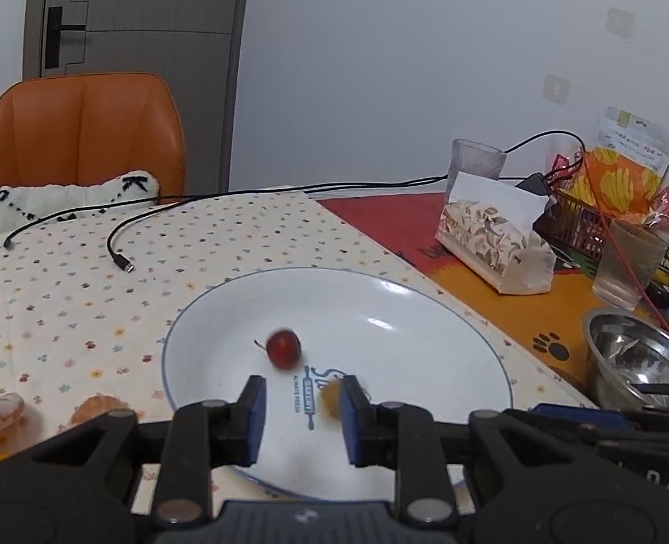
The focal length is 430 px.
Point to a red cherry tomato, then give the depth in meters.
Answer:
(283, 347), 0.266 meters

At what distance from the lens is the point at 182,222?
1.543 ft

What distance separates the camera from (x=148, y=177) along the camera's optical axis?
70.3cm

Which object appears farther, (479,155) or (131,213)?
(479,155)

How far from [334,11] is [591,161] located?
0.892 meters

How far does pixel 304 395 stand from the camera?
254 millimetres

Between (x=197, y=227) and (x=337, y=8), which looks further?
(x=337, y=8)

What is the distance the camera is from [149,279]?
0.348 metres

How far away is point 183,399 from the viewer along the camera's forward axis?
0.198 m

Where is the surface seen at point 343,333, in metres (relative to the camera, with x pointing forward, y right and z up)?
(0.310, 0.007, -0.044)

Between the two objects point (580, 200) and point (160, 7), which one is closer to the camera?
point (580, 200)

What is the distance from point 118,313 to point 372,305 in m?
0.195

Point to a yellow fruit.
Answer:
(330, 398)

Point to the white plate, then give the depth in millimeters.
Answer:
(425, 337), 301 millimeters

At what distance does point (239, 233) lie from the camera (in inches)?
17.94

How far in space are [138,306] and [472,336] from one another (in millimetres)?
251

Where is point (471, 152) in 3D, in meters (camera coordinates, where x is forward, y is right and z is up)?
(0.522, 0.178, 0.155)

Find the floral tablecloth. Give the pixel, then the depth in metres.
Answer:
(23, 303), 0.284 metres

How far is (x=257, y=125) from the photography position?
1.586m

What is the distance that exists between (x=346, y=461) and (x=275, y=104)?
144.9 centimetres

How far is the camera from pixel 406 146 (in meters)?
1.048
